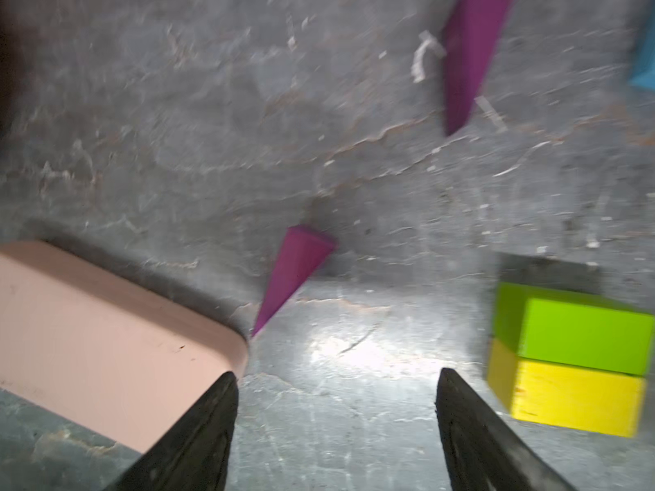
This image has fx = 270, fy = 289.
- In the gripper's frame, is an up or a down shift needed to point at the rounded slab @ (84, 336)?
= down
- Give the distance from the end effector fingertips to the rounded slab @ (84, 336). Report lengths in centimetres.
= 14.3
